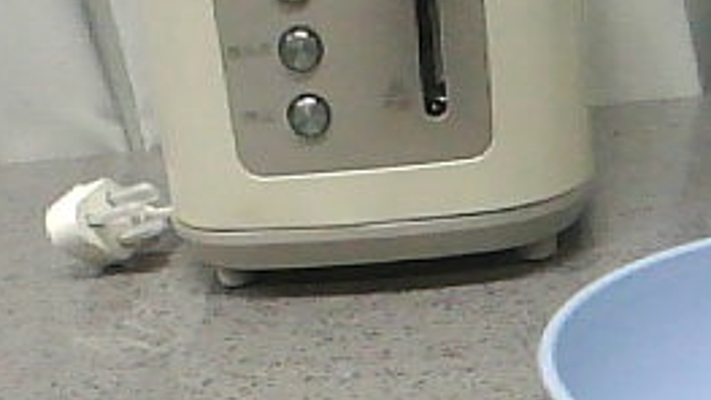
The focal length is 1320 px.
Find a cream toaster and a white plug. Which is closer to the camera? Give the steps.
Cream toaster: at (363, 25), depth ≈ 40.8 cm
White plug: at (109, 217), depth ≈ 49.2 cm
Depths: 40.8 < 49.2
Closer: cream toaster
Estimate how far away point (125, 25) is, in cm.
66.0
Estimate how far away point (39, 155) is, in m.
0.70
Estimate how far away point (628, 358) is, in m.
0.28
